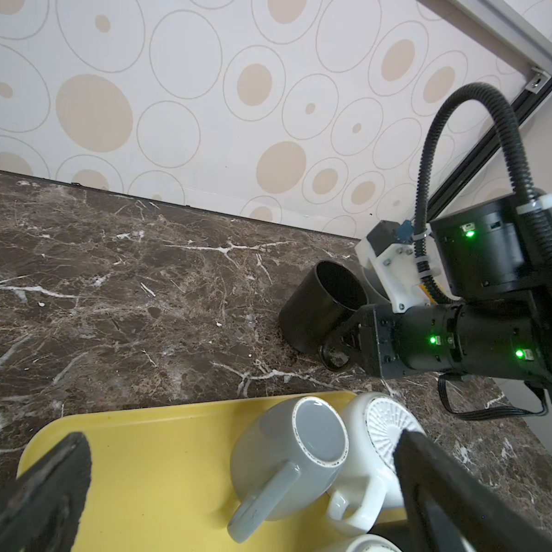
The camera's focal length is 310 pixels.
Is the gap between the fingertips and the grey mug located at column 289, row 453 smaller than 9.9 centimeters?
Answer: No.
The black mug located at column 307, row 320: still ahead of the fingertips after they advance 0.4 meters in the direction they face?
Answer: No.
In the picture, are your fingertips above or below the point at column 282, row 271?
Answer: Below.
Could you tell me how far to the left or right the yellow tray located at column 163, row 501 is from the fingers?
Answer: 6.7 centimeters left.
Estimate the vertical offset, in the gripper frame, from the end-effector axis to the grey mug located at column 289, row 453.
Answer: 13.2 centimeters down.
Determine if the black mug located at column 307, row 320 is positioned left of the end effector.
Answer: No.
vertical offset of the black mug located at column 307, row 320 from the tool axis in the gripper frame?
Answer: 14.0 centimeters down.
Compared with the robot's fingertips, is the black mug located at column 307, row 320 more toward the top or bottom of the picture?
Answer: Top.
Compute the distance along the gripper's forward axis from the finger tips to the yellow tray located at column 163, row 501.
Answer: Roughly 9.6 centimeters.
